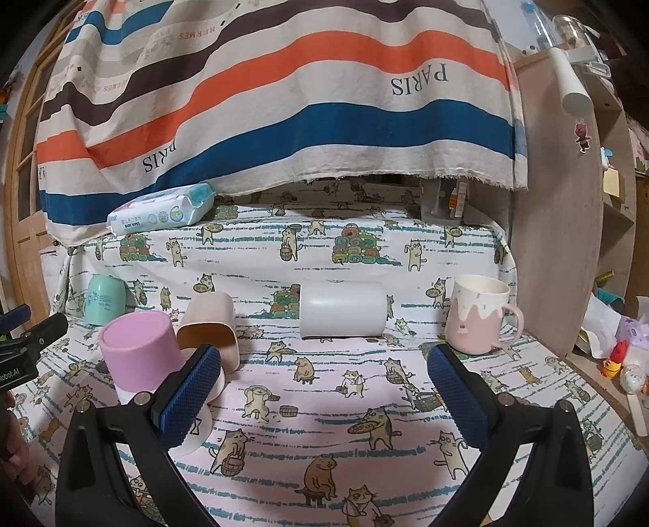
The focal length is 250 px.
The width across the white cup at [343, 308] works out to 7 centimetres.
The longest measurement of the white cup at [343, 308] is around 11 centimetres.
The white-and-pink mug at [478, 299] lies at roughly 26 centimetres from the camera.
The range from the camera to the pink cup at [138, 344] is 12 centimetres.
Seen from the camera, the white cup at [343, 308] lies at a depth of 30 centimetres.
